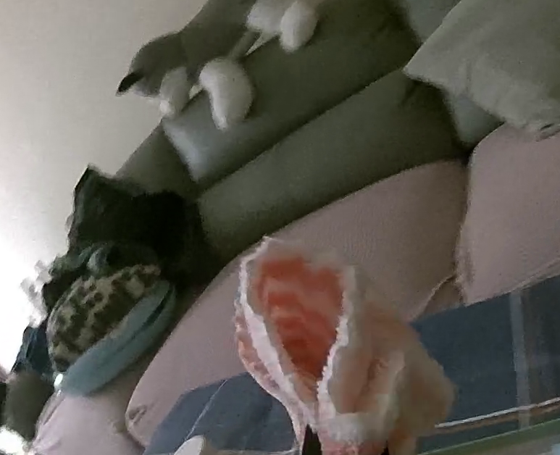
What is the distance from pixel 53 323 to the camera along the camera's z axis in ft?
3.773

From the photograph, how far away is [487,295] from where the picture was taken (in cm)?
46.4

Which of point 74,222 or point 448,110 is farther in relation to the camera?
point 74,222

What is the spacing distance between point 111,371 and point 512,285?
3.125 ft

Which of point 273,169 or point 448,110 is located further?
point 273,169

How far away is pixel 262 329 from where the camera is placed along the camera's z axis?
0.368ft

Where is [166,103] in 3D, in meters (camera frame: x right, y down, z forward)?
(-0.349, -0.389, 1.310)

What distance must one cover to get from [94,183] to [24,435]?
37.92 inches

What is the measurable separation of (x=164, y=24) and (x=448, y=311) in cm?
137.3

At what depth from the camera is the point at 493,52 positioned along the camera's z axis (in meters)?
0.695

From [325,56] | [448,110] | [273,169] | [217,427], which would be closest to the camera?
[217,427]

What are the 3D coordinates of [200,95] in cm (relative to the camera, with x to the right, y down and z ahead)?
(-24.7, -40.9, 131.3)

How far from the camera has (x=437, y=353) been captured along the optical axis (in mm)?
392

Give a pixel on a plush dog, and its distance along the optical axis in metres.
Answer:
(215,57), 1.200 metres

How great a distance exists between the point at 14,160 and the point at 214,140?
1.370 meters

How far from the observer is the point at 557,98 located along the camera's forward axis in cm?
60.0

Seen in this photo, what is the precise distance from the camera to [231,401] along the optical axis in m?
0.565

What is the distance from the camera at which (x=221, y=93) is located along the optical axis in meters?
1.167
